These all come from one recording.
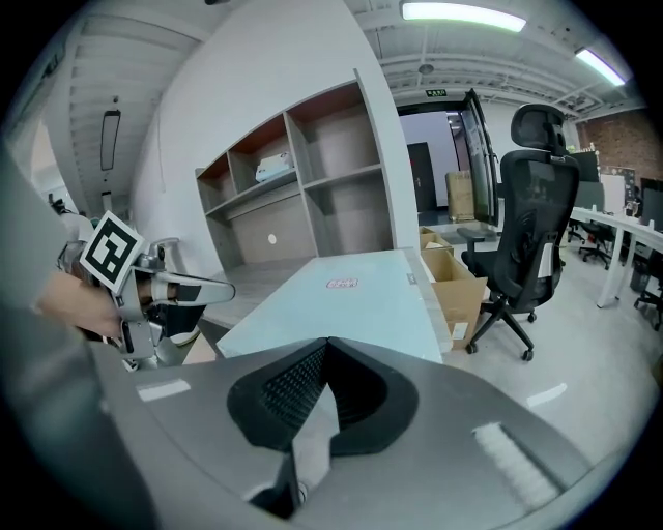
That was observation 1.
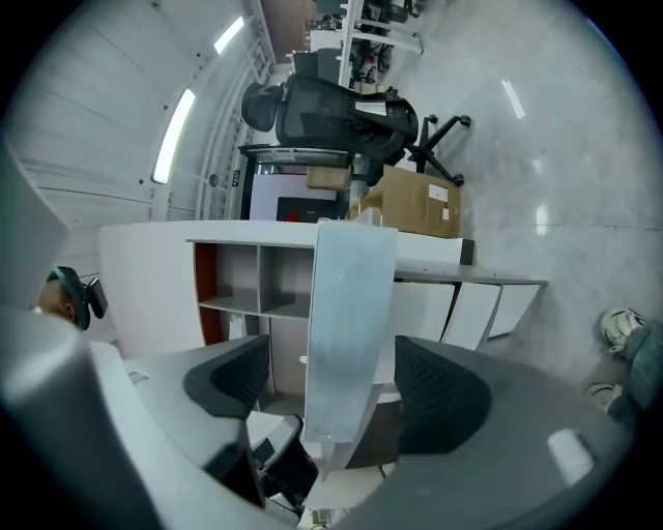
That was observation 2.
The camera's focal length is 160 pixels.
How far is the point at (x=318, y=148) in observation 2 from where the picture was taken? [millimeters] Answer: 2512mm.
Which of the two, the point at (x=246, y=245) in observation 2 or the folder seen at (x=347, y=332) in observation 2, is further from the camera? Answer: The point at (x=246, y=245) in observation 2.
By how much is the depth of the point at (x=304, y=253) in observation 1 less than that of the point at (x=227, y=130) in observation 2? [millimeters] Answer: 1472mm.
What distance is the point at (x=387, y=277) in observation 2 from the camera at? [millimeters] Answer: 113mm.
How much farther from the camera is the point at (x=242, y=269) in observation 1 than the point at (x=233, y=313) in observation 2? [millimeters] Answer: 201mm.
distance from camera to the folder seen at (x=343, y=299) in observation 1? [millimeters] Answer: 209mm.
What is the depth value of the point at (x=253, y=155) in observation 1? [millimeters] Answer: 605mm.
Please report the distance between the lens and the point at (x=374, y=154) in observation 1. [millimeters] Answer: 457mm.
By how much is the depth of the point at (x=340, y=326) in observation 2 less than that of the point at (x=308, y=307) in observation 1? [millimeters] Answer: 92mm.
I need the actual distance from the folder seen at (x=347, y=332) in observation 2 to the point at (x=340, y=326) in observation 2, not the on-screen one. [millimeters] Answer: 8mm.
